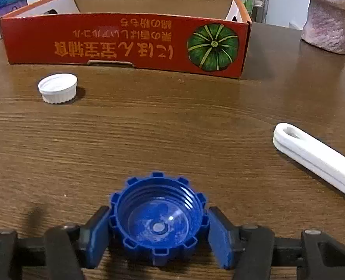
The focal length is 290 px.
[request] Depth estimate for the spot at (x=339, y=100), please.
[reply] 12 in.
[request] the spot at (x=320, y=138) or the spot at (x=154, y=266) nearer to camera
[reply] The spot at (x=154, y=266).
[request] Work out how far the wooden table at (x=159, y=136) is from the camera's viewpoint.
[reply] 9 in.
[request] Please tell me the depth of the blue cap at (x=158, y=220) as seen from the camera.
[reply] 6 in.
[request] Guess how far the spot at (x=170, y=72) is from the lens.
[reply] 13 in.
